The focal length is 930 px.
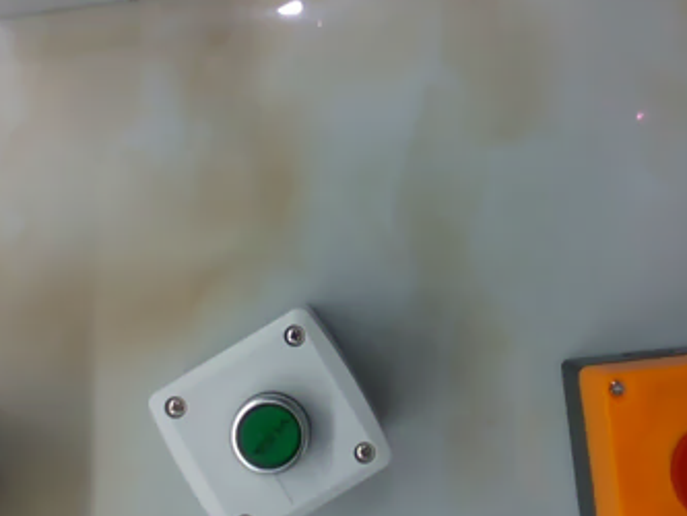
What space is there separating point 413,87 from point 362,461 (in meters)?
0.174

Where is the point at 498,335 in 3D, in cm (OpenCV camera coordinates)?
(7.0, 3.5, 42.3)

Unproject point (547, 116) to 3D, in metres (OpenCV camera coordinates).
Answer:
(0.093, -0.064, 0.427)

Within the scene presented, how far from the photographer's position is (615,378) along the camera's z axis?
36.3 centimetres

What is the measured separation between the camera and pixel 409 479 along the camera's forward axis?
41.9cm

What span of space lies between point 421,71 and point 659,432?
187 millimetres

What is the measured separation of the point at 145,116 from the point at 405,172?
12.0 centimetres

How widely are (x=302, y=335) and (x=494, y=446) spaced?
0.403 ft

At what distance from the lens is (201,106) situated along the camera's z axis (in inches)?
16.67

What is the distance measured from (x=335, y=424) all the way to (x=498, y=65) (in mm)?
185

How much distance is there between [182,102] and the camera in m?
0.423

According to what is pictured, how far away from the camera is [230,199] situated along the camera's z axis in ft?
1.385

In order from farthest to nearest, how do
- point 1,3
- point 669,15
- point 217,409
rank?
point 669,15 → point 1,3 → point 217,409

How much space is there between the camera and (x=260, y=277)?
0.421 metres

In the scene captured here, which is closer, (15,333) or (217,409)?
(217,409)

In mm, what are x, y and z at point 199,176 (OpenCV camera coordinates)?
(-65, -37, 422)

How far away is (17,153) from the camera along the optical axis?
0.421m

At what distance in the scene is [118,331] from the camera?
0.419 m

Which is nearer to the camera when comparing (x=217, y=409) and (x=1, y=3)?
(x=217, y=409)

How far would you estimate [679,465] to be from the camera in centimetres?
33.8

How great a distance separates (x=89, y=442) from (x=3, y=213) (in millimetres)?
110

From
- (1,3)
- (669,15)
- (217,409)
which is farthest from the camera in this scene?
(669,15)
